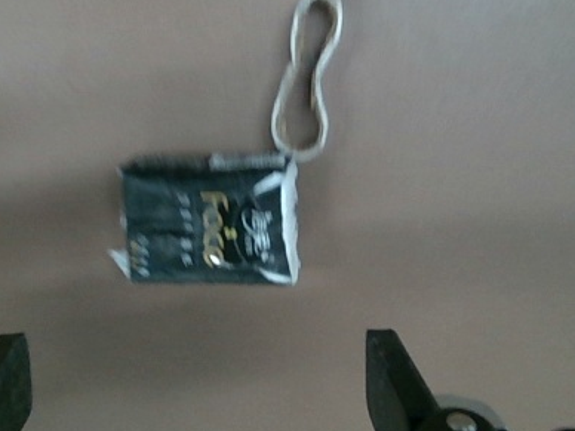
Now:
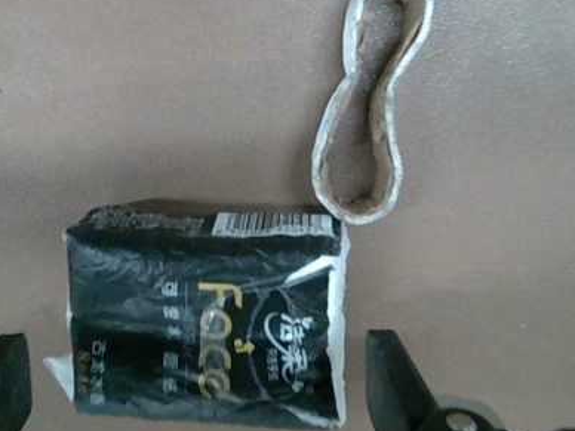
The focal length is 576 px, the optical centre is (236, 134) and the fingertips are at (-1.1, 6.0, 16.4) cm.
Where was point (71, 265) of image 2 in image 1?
[125, 189]
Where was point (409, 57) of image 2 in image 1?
[329, 50]
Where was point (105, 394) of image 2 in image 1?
[148, 268]
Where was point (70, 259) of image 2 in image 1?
[124, 186]
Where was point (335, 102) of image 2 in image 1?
[285, 81]
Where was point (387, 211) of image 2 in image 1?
[320, 149]
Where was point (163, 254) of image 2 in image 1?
[179, 179]
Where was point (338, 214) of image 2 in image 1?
[289, 152]
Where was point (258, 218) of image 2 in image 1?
[238, 155]
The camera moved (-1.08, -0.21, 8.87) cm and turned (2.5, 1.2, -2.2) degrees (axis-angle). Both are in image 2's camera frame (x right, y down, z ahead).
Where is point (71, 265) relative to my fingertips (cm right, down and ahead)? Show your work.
In image 1: (125, 189)
Lens distortion: small
With the camera's turn undone = (125, 189) rotated by (-2.5, -1.2, 2.2) degrees = (109, 210)
Parallax in y = 210 - 265 = -55 px
Pixels from centre = 210 - 134 = 76 px
Depth = (focal length * move down - pixels from centre * move ahead) / parallax = (576 * (-0.21) - 76 * 8.87) / (-55) = (-120.96 - 674.12) / (-55) = -795.08 / (-55) = 14.5 cm
Right of the camera = (x - centre x) * depth / focal length = (71 - 236) * 14.5 / 576 = -4.2 cm
Down from the camera = (y - centre y) * depth / focal length = (265 - 134) * 14.5 / 576 = 3.3 cm
From the fingertips = (right, down, depth) - fingertips = (-4.2, 3.3, 14.5) - (-1.1, 6.0, 16.4) = (-3.1, -2.7, -1.9) cm
Between the fingers? no
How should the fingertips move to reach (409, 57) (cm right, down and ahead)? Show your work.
In image 1: (329, 50)
Lens distortion: small
With the camera's turn undone = (329, 50) rotated by (-2.5, -1.2, 2.2) degrees = (319, 79)
Parallax in x = 319 - 409 = -90 px
Pixels from centre = 319 - 236 = 83 px
Depth = (focal length * move right - pixels from centre * move ahead) / parallax = (576 * (-1.08) - 83 * 8.87) / (-90) = (-622.08 - 736.21) / (-90) = -1358.29 / (-90) = 15.1 cm
Right of the camera = (x - centre x) * depth / focal length = (409 - 236) * 15.1 / 576 = 4.5 cm
Down from the camera = (y - centre y) * depth / focal length = (57 - 134) * 15.1 / 576 = -2.0 cm
From the fingertips = (right, down, depth) - fingertips = (4.5, -2.0, 15.1) - (-1.1, 6.0, 16.4) = (5.6, -8.0, -1.3) cm
Between the fingers? no
